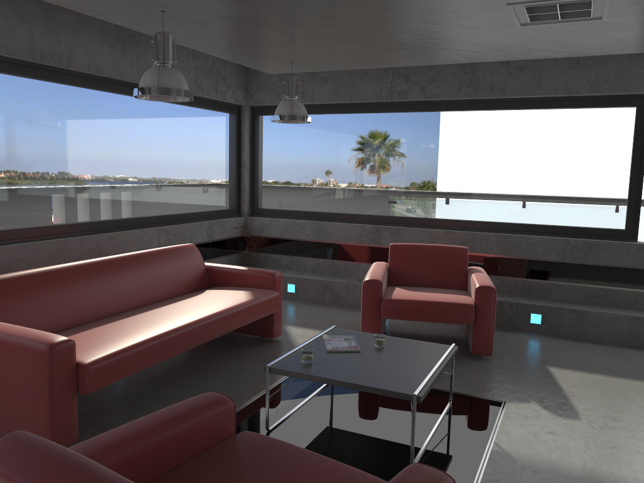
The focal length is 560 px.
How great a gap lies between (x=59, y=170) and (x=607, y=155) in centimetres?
544

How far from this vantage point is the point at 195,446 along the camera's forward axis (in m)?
2.19

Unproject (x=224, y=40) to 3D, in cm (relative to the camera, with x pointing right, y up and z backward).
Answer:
(-78, 161, -447)

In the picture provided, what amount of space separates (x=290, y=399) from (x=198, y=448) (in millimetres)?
1837

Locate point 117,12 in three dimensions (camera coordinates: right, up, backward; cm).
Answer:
(-136, 153, -372)

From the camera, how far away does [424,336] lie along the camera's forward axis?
5.60 m

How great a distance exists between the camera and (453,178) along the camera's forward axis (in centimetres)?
656

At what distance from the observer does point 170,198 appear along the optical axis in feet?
21.1

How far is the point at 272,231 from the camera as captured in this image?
7465 mm

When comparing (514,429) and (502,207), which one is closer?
(514,429)

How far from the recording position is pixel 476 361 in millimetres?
4885

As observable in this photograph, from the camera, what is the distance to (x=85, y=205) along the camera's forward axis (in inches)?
210

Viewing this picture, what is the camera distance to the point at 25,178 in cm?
474

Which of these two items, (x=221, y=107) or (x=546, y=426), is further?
(x=221, y=107)

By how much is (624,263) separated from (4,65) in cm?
601

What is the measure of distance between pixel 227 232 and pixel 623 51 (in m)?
4.79

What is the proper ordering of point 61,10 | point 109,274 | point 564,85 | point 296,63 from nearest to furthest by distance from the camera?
point 109,274
point 61,10
point 296,63
point 564,85

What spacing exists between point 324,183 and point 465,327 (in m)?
2.73

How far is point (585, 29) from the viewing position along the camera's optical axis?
12.7 ft

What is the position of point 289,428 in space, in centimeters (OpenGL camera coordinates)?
(-21, -119, -354)

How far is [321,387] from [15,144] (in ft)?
10.5

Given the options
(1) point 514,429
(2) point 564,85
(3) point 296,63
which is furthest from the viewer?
(2) point 564,85

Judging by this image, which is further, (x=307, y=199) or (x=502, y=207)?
(x=307, y=199)
